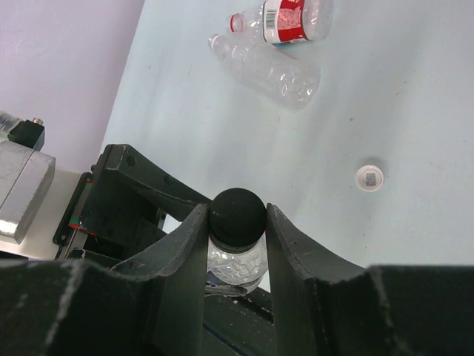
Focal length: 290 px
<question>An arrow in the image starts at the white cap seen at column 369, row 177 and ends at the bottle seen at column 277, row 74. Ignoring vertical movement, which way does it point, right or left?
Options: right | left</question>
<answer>left</answer>
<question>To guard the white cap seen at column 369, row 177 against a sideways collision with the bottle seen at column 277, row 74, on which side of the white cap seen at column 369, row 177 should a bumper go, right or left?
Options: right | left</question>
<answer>left</answer>
